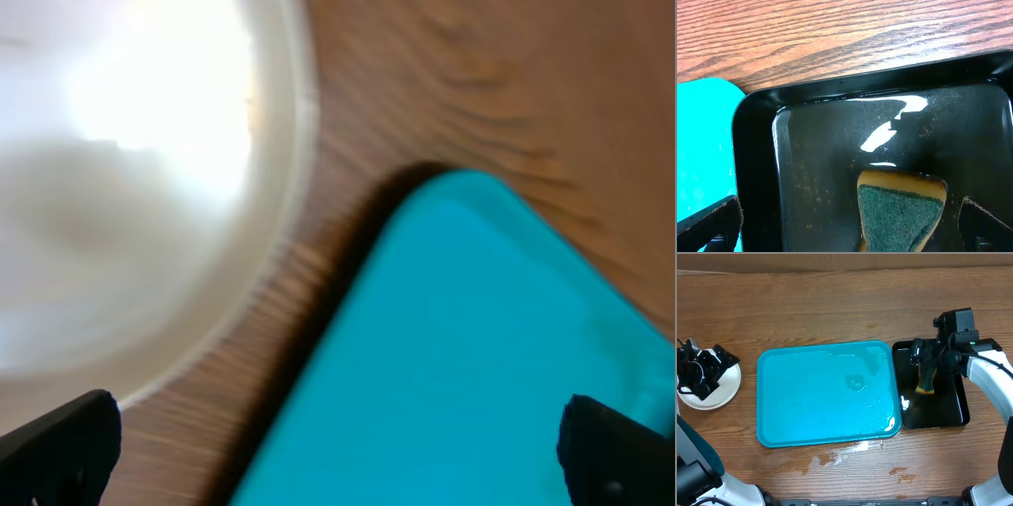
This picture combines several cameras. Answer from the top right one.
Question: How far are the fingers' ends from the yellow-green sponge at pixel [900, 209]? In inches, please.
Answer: About 2.0 inches from the yellow-green sponge at pixel [900, 209].

